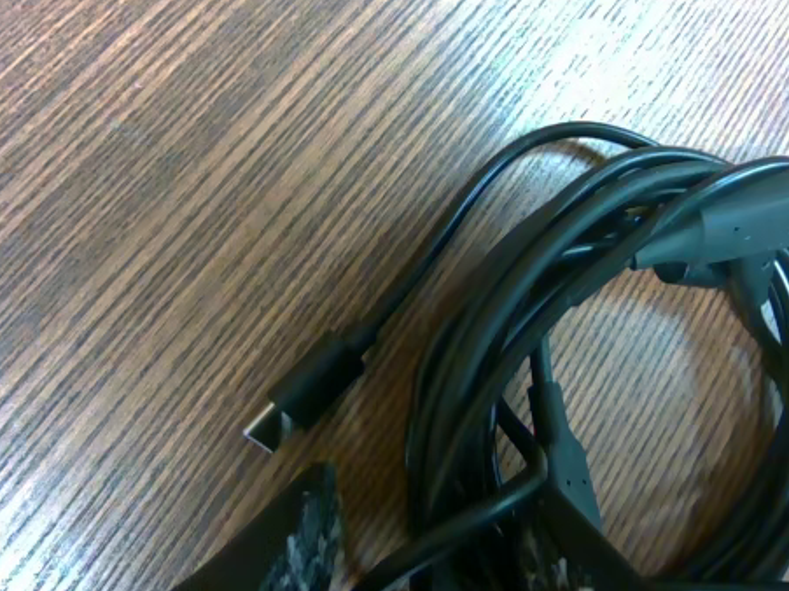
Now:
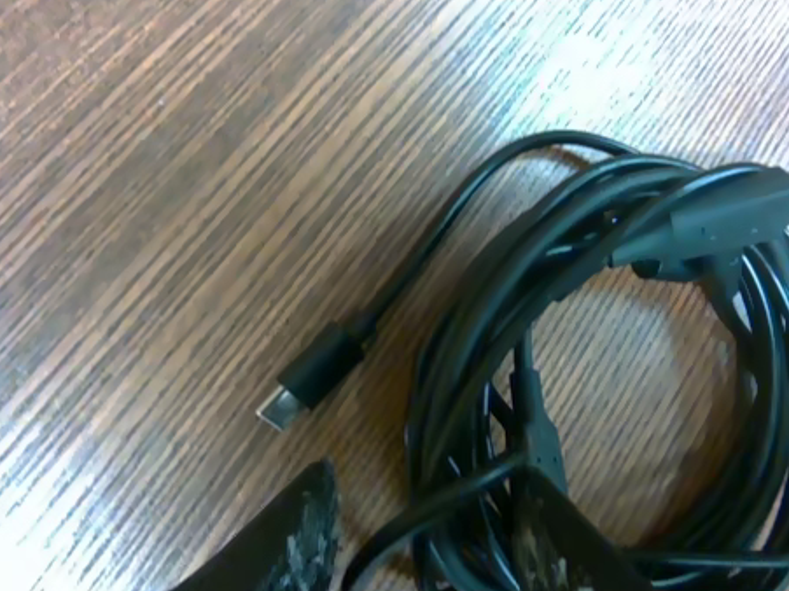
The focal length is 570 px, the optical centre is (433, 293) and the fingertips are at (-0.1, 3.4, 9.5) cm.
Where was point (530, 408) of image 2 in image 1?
[554, 426]
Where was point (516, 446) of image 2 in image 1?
[535, 468]
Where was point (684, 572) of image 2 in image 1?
out of view
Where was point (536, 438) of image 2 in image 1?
[562, 459]
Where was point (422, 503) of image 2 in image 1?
[427, 536]
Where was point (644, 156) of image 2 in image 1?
[669, 149]
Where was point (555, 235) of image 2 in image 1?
[574, 234]
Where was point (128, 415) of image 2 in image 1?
[100, 438]
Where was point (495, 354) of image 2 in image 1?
[508, 364]
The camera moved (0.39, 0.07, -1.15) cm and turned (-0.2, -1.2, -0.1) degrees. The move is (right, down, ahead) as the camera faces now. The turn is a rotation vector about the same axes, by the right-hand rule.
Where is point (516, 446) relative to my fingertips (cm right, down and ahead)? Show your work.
Same point in image 1: (535, 468)
Lens distortion: small
Without the rotation = (535, 468) rotated by (0.2, 1.2, 0.1) degrees = (547, 467)
Disparity in x = 547 - 516 = 31 px
Pixels from centre = 547 - 433 = 114 px
Depth = (focal length · move right - pixels from centre · move ahead) / disparity = (570 · 0.39 - 114 · (-1.15)) / 31 = (222.3 - (-131.1)) / 31 = 353.4 / 31 = 11.4 cm
Right of the camera = (x - centre x) · depth / focal length = (516 - 433) · 11.4 / 570 = 1.7 cm
Down from the camera = (y - centre y) · depth / focal length = (446 - 293) · 11.4 / 570 = 3.1 cm
From the fingertips = (right, down, depth) - fingertips = (1.7, 3.1, 11.4) - (-0.1, 3.4, 9.5) = (1.8, -0.3, 1.9) cm
If I closed now, would that point be between the fingertips? no
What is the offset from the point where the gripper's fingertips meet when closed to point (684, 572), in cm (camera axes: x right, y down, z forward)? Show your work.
Same point in image 1: out of view, so can't triangulate
Depth by eye ≈ 12.4 cm
Right of the camera ≈ 5.6 cm
Down from the camera ≈ 6.2 cm
From the fingertips = (right, down, depth) - fingertips = (5.6, 6.2, 12.4) - (-0.1, 3.4, 9.5) = (5.7, 2.8, 2.9) cm
If I closed now, would that point be between the fingertips? no
